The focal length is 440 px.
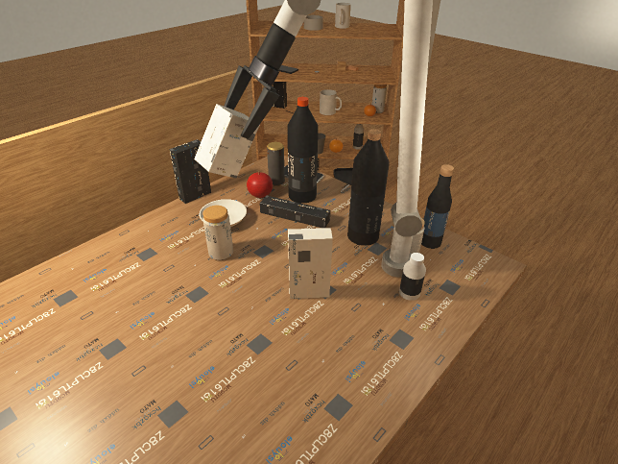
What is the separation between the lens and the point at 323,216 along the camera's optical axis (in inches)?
49.07

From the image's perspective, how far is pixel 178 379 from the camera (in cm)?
86.4

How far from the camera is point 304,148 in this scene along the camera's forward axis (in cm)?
125.1

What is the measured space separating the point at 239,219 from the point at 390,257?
1.472 feet

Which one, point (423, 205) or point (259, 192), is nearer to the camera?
point (259, 192)

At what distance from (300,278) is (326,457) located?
382mm

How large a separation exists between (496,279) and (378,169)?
1.331 ft

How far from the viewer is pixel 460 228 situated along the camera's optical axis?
2.288 m

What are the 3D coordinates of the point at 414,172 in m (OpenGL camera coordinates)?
(0.222, 0.126, -0.939)

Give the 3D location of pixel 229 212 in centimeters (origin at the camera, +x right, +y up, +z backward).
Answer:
(-23.5, 5.7, -131.1)

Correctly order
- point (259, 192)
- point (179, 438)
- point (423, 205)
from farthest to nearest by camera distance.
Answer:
1. point (423, 205)
2. point (259, 192)
3. point (179, 438)

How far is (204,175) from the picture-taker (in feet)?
4.448

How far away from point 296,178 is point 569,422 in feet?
3.933

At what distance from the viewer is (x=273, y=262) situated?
1143 mm

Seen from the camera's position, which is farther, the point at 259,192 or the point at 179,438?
the point at 259,192

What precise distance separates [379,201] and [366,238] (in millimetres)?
118

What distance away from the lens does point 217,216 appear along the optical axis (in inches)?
42.18

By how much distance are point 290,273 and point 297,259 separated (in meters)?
0.042

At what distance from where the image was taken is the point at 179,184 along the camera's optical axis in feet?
4.338

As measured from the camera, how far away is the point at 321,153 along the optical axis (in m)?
2.463

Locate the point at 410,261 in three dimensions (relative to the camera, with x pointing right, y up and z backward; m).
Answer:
(0.229, -0.067, -0.999)

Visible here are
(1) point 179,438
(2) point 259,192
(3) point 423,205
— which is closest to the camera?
(1) point 179,438
